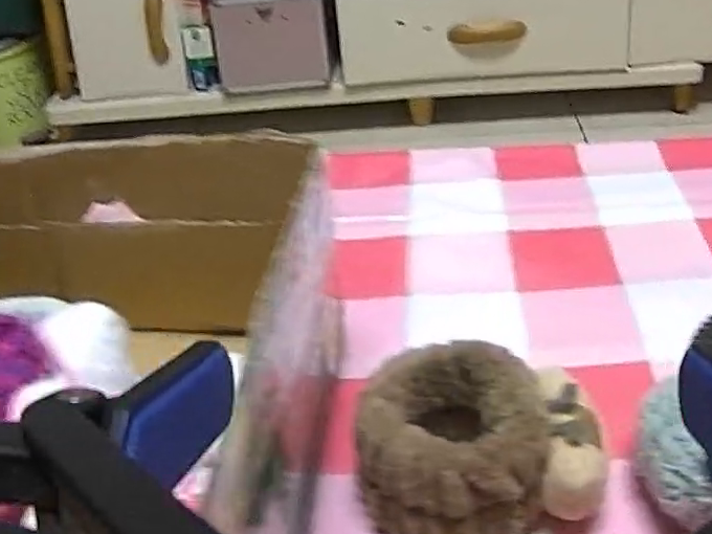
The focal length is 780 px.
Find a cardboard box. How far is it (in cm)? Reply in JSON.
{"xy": [128, 243], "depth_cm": 31.8}
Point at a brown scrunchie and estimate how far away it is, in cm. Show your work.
Pixel: (447, 445)
Endpoints: (356, 453), (550, 453)
Size in the image = 550 - 356 = 194 px
Real size ≈ 6.1 cm
Depth = focal length * real size / size in the image = 780 * 6.1 / 194 = 24.5 cm
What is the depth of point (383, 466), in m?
0.228
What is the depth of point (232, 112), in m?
1.508
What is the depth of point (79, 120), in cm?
140.5
